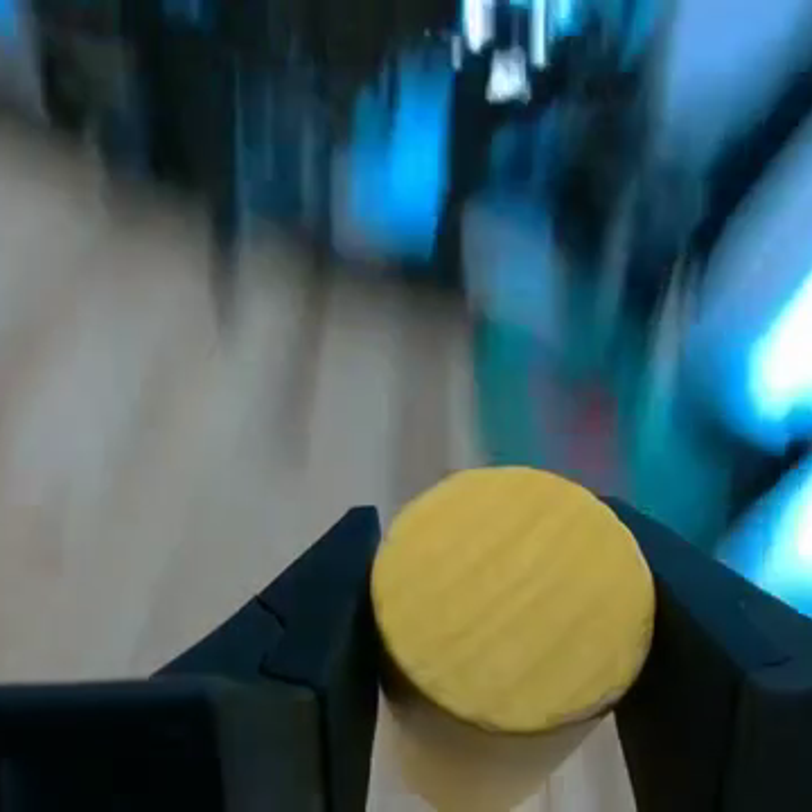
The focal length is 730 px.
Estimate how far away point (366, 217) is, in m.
0.547
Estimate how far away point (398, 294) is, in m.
0.542
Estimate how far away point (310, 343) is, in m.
0.444
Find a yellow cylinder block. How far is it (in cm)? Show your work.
Location: (513, 598)
Endpoints: (387, 658), (656, 610)
Apparent size = √((656 − 387)² + (658 − 610)²) = 273 px
True size ≈ 2.9 cm
Depth = focal length × true size / apparent size = 730 × 2.9 / 273 = 7.8 cm
